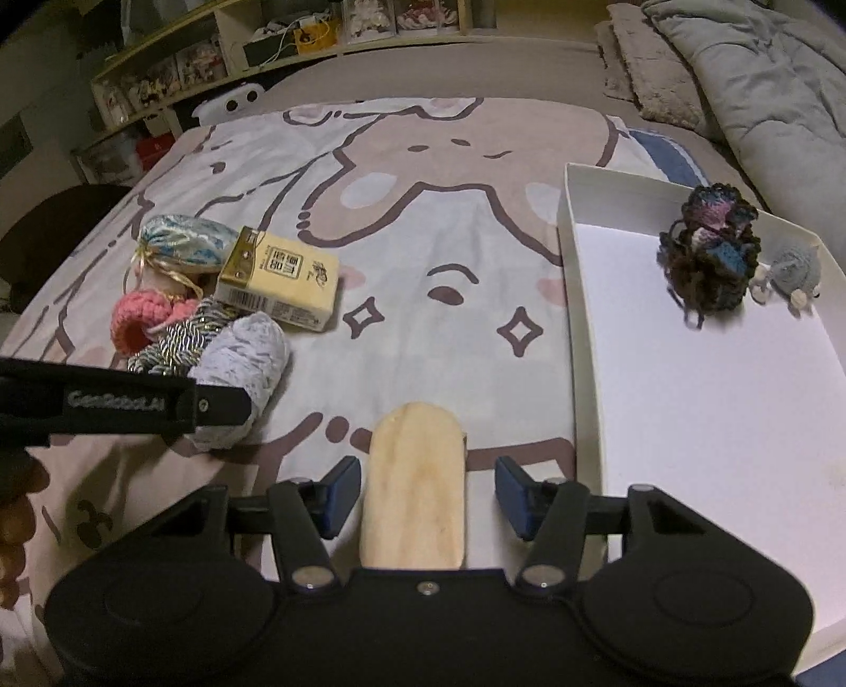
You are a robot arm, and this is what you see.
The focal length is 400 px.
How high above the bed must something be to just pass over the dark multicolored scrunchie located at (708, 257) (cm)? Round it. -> Its top is 8 cm up.
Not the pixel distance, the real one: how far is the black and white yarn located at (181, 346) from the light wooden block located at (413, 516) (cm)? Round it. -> ~17 cm
